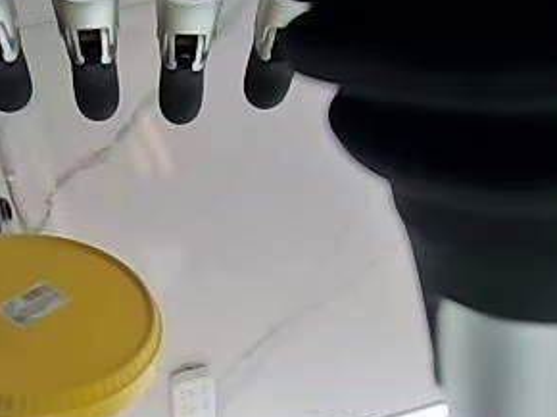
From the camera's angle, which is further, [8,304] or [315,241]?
[315,241]

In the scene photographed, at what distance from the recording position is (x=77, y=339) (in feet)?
1.26

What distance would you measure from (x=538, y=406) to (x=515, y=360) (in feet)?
0.04

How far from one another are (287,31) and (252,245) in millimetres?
806

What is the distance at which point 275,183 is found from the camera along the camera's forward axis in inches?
32.63

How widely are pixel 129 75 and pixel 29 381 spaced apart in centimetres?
42.2

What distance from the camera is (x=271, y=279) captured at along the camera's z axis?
92.4 centimetres

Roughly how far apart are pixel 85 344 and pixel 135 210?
15.79 inches

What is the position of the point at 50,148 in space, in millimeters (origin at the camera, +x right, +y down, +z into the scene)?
(-268, -71, 682)

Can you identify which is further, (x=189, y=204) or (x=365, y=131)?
(x=189, y=204)

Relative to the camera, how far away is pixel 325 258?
0.94 metres

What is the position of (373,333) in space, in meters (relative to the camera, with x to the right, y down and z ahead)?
(0.165, 0.221, 1.085)

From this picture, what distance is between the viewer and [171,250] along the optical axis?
32.50 inches

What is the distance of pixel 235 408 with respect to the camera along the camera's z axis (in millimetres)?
1064

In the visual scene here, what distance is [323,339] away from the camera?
1.05m

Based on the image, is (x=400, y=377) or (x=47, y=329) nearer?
(x=47, y=329)

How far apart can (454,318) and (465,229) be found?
0.02 meters

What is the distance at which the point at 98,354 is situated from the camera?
0.38 metres

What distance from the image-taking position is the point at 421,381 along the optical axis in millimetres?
1224

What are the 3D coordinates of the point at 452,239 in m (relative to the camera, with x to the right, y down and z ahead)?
(0.020, 0.004, 0.074)

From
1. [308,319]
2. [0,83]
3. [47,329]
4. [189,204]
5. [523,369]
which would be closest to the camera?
[523,369]

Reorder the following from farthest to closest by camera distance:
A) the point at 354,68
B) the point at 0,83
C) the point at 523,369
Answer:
the point at 0,83 > the point at 523,369 > the point at 354,68

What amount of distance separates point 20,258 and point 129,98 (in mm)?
300
